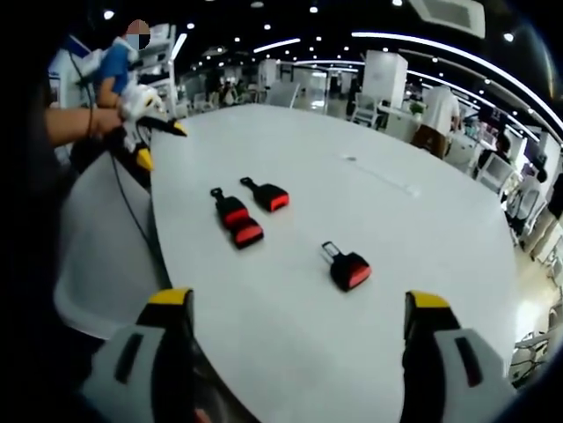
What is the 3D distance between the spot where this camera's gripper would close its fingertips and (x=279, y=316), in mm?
119

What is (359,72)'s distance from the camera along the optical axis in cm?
374.8

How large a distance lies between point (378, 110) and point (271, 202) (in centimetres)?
324.4

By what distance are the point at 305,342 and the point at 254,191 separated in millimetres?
308

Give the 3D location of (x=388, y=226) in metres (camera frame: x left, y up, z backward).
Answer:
(-0.212, -0.026, -0.358)

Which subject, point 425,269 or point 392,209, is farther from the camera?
point 392,209

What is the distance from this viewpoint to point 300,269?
0.913 ft

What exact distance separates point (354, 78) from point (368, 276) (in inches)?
219.35

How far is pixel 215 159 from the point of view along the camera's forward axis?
1.926ft

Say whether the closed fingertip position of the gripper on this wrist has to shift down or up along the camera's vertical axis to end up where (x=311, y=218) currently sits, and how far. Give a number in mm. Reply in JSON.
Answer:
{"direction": "up", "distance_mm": 52}

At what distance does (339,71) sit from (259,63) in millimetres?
2521

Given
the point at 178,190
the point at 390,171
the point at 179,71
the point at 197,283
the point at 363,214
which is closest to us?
the point at 197,283

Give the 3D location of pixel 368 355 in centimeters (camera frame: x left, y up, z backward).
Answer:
(-10.1, -18.0, -17.1)

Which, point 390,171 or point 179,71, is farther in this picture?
point 179,71

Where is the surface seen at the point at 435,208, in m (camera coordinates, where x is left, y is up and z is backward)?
(-0.423, 0.016, -0.419)

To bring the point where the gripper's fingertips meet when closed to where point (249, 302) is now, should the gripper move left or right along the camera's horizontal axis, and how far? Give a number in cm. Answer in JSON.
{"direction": "left", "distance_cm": 5.8}

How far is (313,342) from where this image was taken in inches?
7.51

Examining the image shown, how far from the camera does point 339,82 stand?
4.29 m

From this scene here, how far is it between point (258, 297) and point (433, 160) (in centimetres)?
105.1

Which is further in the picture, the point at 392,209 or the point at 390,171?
the point at 390,171

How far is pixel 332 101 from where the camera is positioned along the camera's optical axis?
4.51 metres

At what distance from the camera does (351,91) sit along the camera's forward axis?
13.301 feet

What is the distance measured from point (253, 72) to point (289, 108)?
5.11 meters

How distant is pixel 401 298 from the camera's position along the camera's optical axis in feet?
0.76

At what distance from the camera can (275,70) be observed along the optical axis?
4530 millimetres

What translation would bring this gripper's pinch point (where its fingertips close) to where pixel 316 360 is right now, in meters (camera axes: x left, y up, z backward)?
(-0.029, -0.115, -0.046)

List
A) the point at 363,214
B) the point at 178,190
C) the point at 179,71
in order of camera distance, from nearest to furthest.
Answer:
1. the point at 363,214
2. the point at 178,190
3. the point at 179,71
